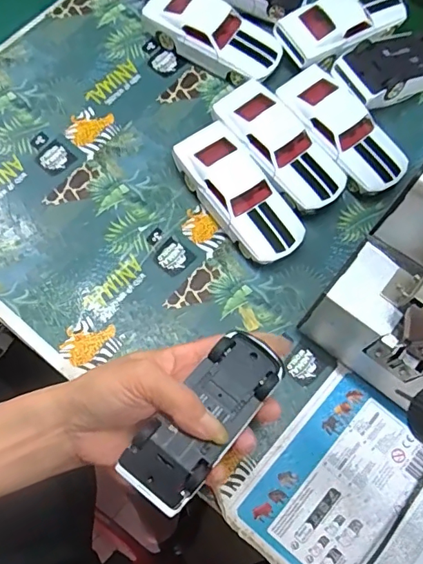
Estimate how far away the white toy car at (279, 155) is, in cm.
41.9
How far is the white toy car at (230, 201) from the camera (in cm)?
40.7
